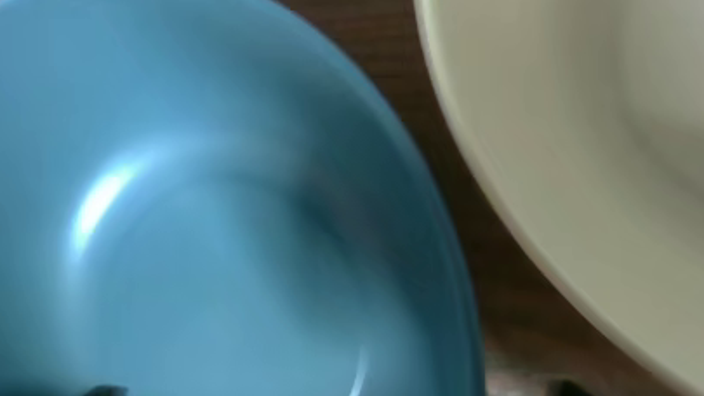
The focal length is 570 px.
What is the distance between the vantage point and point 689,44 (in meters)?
0.148

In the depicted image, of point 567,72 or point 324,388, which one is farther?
point 324,388

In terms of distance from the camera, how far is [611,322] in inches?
3.50

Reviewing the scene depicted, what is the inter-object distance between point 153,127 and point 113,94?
0.017 m

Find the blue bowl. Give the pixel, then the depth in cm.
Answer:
[110,247], 19.0 cm

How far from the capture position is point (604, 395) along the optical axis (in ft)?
0.478

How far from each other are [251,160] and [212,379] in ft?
0.227

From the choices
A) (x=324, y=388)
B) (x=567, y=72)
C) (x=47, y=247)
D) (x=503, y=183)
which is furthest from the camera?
(x=47, y=247)

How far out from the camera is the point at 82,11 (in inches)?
5.43

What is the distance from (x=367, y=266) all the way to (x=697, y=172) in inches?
3.40

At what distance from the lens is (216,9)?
122mm

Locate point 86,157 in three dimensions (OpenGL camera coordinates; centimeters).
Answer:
(-8.5, 1.3, -17.5)

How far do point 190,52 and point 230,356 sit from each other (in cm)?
9.1

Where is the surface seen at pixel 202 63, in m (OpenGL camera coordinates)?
(-0.040, 0.036, -0.148)

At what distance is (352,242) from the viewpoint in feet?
0.518

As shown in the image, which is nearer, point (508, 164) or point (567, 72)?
point (508, 164)

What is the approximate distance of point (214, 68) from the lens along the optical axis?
0.149 metres

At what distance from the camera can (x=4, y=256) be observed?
17.1 cm
